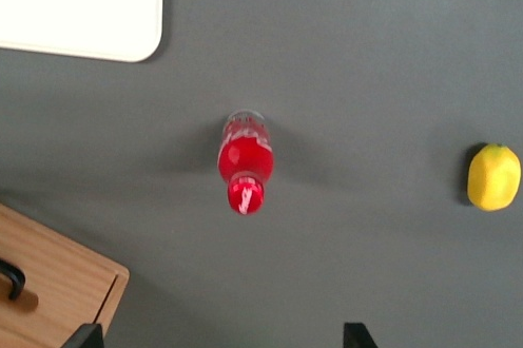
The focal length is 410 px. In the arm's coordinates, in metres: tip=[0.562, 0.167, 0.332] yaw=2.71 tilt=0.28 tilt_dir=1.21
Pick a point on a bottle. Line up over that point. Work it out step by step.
Bottle: pixel (247, 159)
Where the gripper would land: (228, 153)
Error right in the picture ~ 0.016 m
Error up in the picture ~ -0.002 m
Picture right, in the arm's axes = (cos(yaw), sin(yaw)) = (cos(2.71), sin(2.71)) = (-0.908, 0.418)
Picture up, in the arm's axes = (-sin(yaw), cos(yaw)) = (-0.418, -0.908)
Move = error right * picture right + error up * picture up = 0.016 * (-0.908, 0.418) + (-0.002) * (-0.418, -0.908) = (-0.014, 0.009) m
Goal = tip + move = (0.562, 0.167) + (-0.014, 0.009) = (0.548, 0.176) m
Distance to move = sqrt((-0.014)**2 + 0.009**2) = 0.017 m
Lined up before the move (within 0.02 m)? 0.017 < 0.02, so yes
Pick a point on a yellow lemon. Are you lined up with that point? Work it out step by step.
Yellow lemon: pixel (494, 176)
Where the gripper would land: (228, 153)
Error right in the picture ~ 0.297 m
Error up in the picture ~ -0.060 m
Picture right, in the arm's axes = (cos(yaw), sin(yaw)) = (cos(2.71), sin(2.71)) = (-0.908, 0.418)
Picture up, in the arm's axes = (-sin(yaw), cos(yaw)) = (-0.418, -0.908)
Move = error right * picture right + error up * picture up = 0.297 * (-0.908, 0.418) + (-0.060) * (-0.418, -0.908) = (-0.245, 0.179) m
Goal = tip + move = (0.562, 0.167) + (-0.245, 0.179) = (0.317, 0.346) m
Distance to move = sqrt((-0.245)**2 + 0.179**2) = 0.303 m
Lined up (within 0.02 m)? 0.303 >= 0.02, so no
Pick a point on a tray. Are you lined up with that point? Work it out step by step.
Tray: pixel (60, 1)
Where the gripper would land: (228, 153)
Error right in the picture ~ -0.167 m
Error up in the picture ~ 0.129 m
Picture right, in the arm's axes = (cos(yaw), sin(yaw)) = (cos(2.71), sin(2.71)) = (-0.908, 0.418)
Picture up, in the arm's axes = (-sin(yaw), cos(yaw)) = (-0.418, -0.908)
Move = error right * picture right + error up * picture up = -0.167 * (-0.908, 0.418) + 0.129 * (-0.418, -0.908) = (0.098, -0.187) m
Goal = tip + move = (0.562, 0.167) + (0.098, -0.187) = (0.660, -0.020) m
Distance to move = sqrt(0.098**2 + (-0.187)**2) = 0.211 m
Lined up (within 0.02 m)? 0.211 >= 0.02, so no
